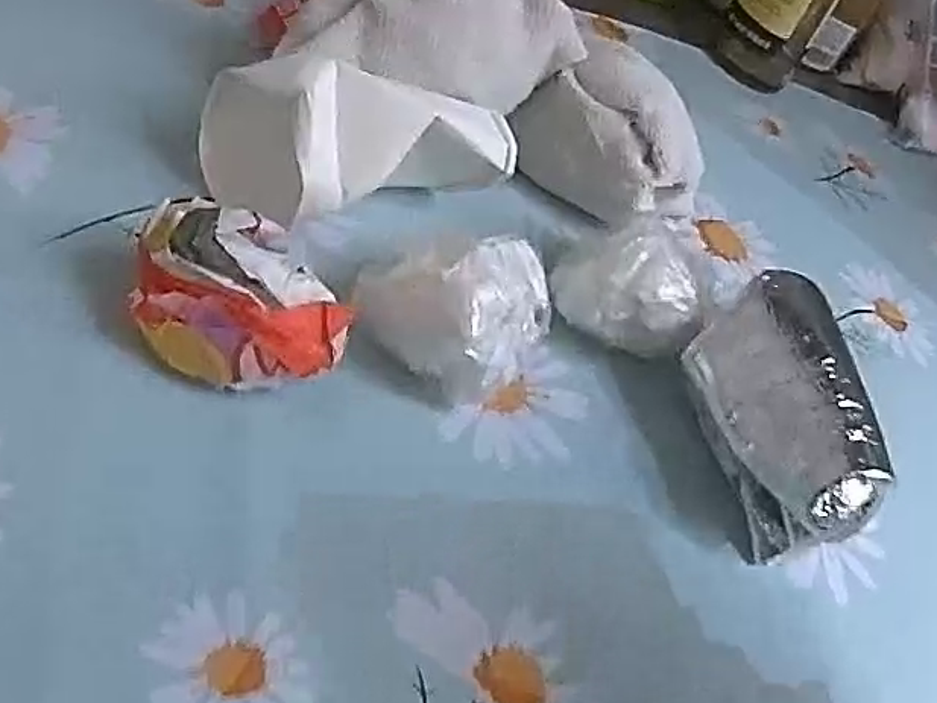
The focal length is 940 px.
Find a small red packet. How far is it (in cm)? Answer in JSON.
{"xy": [223, 307], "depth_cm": 24.3}
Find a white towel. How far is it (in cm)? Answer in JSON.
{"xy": [442, 12], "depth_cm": 28.0}
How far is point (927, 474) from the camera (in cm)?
34.9
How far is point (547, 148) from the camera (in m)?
0.332
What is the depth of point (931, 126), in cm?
50.3
